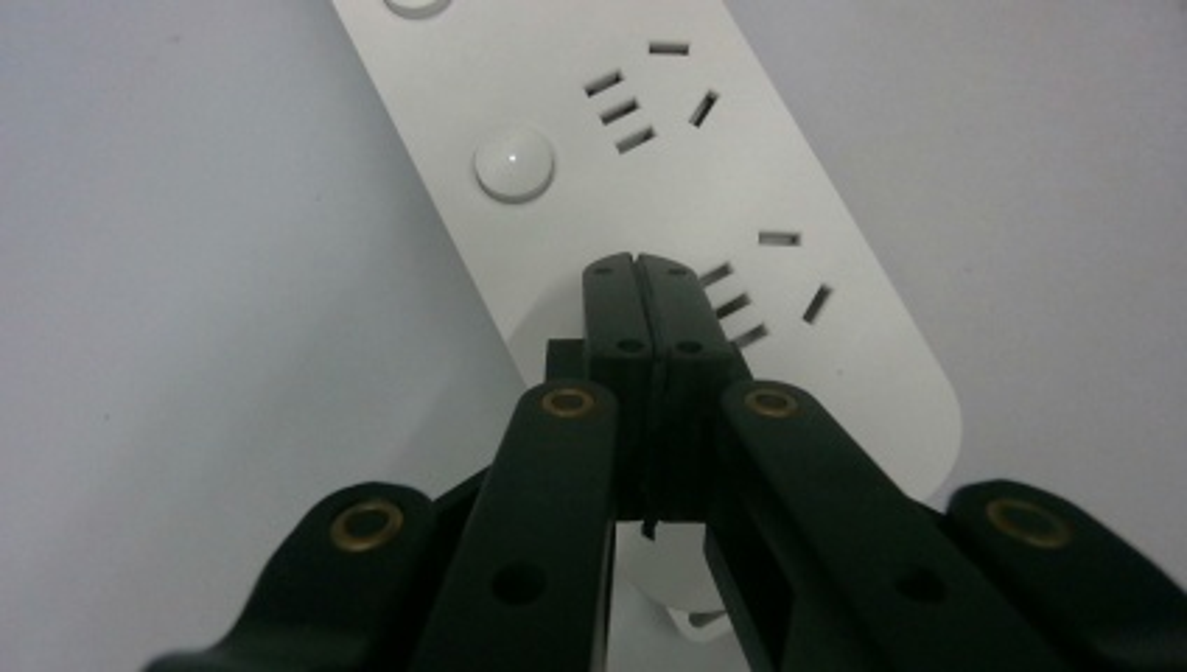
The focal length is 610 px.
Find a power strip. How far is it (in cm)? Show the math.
Pixel: (600, 133)
Opposite edges: (500, 326), (808, 143)
Size in the image = √((808 − 500)² + (326 − 143)²) = 358 px
Real size ≈ 6.7 cm
Distance from the camera = focal length × real size ÷ size in the image = 610 × 6.7 ÷ 358 = 11.4 cm
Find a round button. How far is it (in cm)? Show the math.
Pixel: (513, 158)
Opposite edges: (474, 166), (552, 166)
Size in the image = 552 − 474 = 78 px
Real size ≈ 1.4 cm
Distance from the camera = focal length × real size ÷ size in the image = 610 × 1.4 ÷ 78 = 10.9 cm
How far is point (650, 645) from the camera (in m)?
0.131
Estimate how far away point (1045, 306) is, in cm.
14.1
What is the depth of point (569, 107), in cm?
11.4
